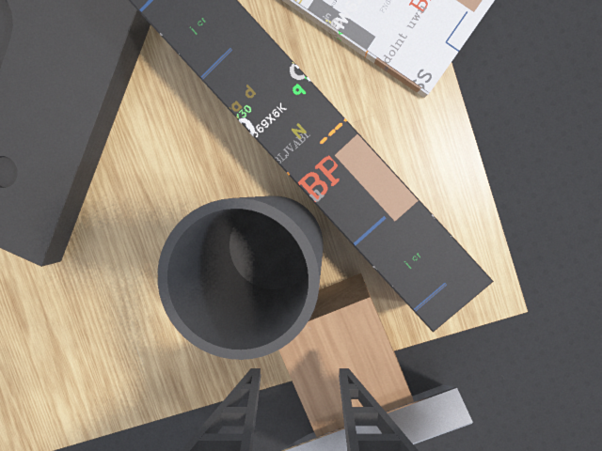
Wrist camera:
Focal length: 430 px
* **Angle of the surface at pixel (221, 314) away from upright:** 0°
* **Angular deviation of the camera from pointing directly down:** 6°
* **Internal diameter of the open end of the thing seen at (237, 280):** 2.0 inches
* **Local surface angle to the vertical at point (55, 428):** 90°
